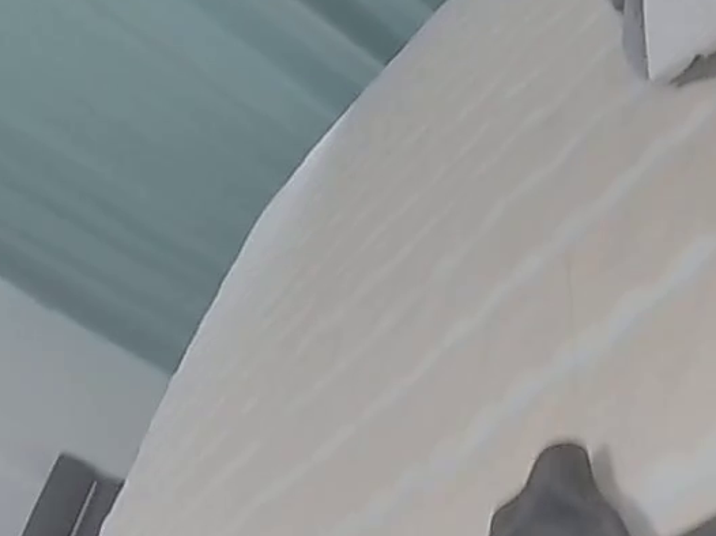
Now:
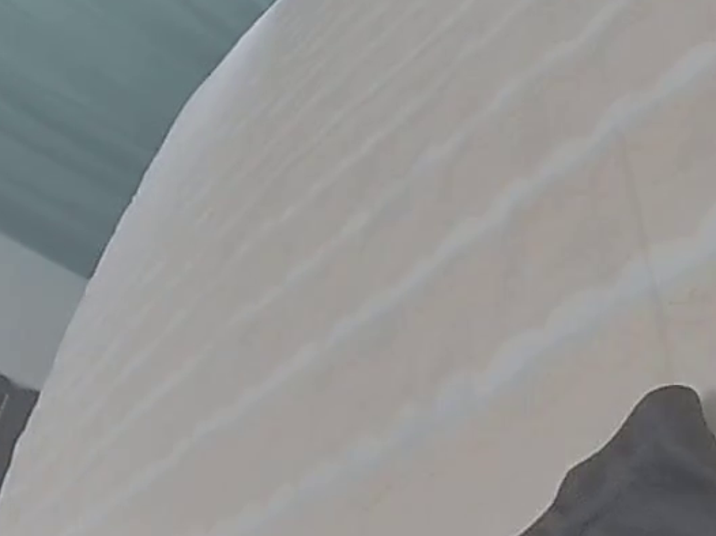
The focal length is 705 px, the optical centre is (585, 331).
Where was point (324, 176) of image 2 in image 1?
[365, 283]
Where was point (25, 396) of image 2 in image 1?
[110, 485]
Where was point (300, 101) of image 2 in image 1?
[351, 215]
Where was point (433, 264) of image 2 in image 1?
[435, 356]
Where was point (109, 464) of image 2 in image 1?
[185, 534]
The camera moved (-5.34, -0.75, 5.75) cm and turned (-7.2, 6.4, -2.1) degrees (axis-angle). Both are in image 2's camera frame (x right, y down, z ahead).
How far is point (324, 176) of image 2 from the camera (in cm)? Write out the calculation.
In image 1: (365, 283)
Lens distortion: too large to triangulate
Depth by eye ≈ 44.7 cm
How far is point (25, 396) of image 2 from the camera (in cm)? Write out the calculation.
In image 1: (110, 485)
Lens distortion: too large to triangulate
Depth by eye ≈ 198.0 cm
